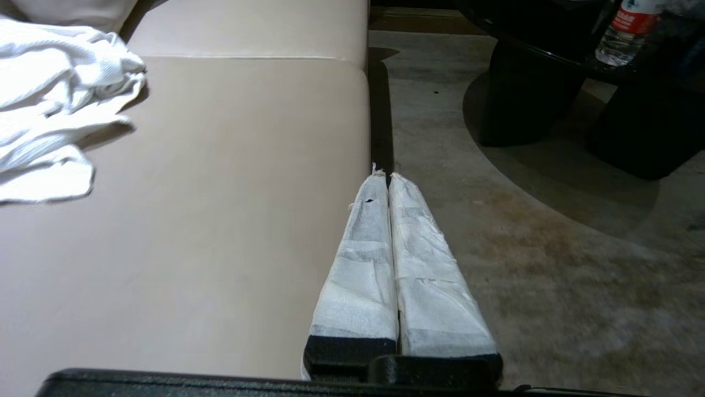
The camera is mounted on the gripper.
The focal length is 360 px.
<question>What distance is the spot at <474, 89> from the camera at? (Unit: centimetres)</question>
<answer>146.1 centimetres</answer>
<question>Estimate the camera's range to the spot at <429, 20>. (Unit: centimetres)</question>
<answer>194.4 centimetres</answer>
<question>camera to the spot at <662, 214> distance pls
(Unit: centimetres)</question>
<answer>102.0 centimetres</answer>
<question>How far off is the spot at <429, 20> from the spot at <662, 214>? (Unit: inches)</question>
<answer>57.8 inches</answer>
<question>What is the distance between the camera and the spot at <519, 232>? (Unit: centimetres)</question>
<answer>96.1 centimetres</answer>
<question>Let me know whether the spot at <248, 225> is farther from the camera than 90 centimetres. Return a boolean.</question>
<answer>false</answer>
